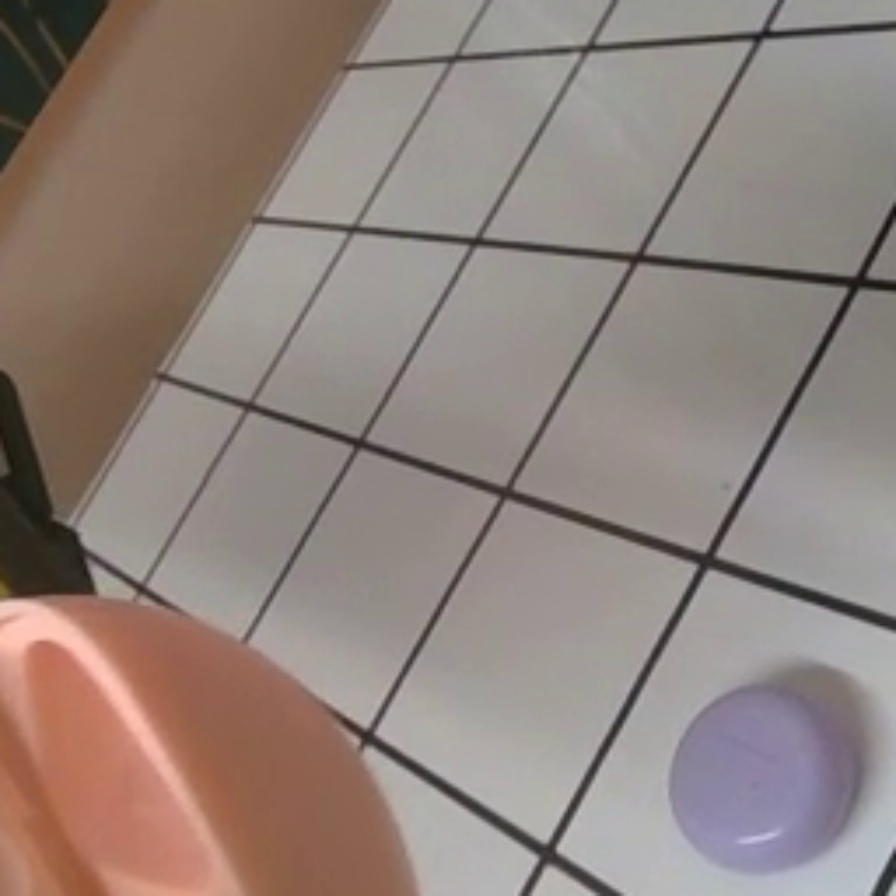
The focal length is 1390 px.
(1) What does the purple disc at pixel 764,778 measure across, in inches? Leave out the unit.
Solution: 2
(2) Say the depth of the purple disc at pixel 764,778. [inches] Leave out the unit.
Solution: 14
